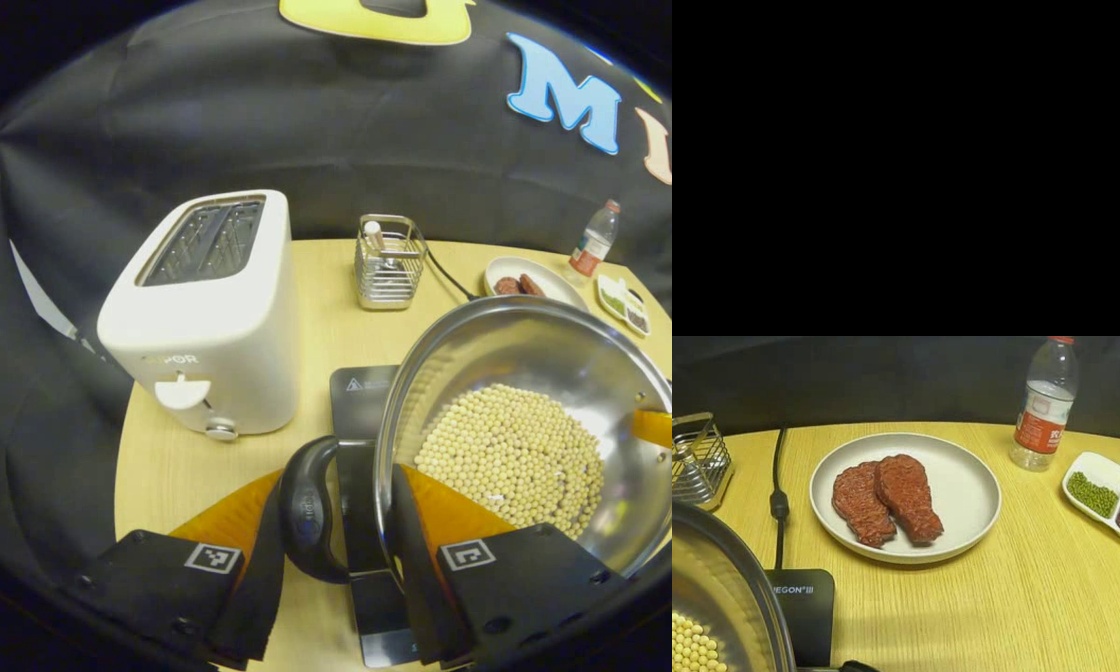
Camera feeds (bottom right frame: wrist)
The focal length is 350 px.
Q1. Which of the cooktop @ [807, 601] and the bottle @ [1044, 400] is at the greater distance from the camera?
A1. The bottle, by depth.

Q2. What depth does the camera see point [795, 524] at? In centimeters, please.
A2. Maybe 36.1 cm.

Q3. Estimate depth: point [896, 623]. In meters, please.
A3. Close to 0.277 m.

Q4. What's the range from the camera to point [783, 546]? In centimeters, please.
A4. About 33.8 cm from the camera.

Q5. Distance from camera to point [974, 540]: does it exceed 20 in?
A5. No.

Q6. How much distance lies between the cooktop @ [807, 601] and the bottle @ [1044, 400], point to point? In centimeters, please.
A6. I get 36.8 cm.

